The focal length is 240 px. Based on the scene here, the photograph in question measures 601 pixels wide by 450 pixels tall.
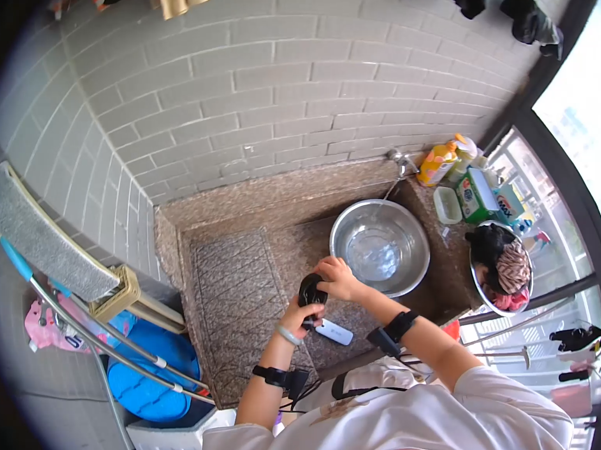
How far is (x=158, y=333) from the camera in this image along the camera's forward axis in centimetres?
63.2

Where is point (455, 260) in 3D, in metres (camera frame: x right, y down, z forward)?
(0.530, 0.126, 0.692)

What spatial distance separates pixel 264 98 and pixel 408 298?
1.017 meters

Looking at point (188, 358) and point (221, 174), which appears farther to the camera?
point (188, 358)

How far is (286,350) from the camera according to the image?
1.419ft

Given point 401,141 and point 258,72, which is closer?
point 258,72

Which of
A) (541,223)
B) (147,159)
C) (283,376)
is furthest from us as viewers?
(541,223)

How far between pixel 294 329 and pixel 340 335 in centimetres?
36.4

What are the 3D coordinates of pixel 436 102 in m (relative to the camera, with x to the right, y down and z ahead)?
(0.377, -0.355, 0.534)

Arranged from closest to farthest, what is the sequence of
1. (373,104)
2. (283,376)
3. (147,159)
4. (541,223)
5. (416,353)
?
(416,353) → (283,376) → (147,159) → (373,104) → (541,223)

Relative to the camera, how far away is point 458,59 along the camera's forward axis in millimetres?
396

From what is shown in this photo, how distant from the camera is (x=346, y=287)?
0.456 metres

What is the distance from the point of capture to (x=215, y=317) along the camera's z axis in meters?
0.659

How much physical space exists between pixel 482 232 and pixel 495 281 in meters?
0.178

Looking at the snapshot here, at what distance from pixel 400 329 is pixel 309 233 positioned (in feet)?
1.990

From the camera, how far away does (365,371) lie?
42.7 centimetres

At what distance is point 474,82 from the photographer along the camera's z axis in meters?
0.461

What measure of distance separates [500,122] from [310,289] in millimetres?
920

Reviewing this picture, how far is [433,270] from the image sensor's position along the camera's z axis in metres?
0.794

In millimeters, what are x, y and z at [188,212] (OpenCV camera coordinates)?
(-340, -37, 663)

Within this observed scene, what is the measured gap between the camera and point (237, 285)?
728 millimetres

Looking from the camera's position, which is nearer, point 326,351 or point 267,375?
point 267,375

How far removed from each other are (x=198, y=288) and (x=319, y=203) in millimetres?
519
